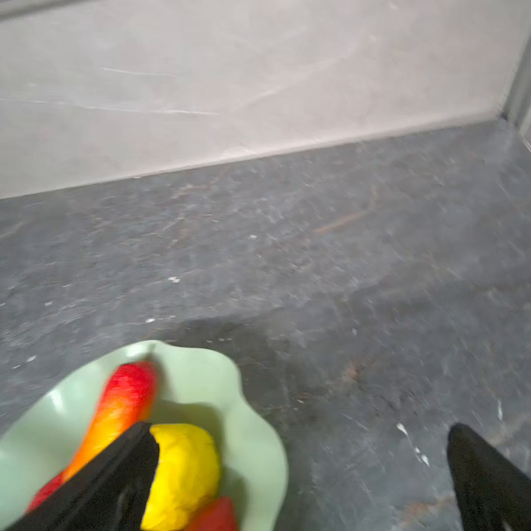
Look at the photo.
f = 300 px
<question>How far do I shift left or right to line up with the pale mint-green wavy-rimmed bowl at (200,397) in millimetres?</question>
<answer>Left 86 mm.</answer>
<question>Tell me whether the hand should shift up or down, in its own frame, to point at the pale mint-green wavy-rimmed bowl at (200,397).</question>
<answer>Down.</answer>
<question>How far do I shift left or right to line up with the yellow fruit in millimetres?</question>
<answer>Left 76 mm.</answer>
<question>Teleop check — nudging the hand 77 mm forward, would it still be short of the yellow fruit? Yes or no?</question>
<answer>No.</answer>
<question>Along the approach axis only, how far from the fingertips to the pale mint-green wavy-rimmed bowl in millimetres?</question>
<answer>116 mm.</answer>
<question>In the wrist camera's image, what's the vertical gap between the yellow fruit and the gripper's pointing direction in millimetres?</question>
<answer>Down 120 mm.</answer>
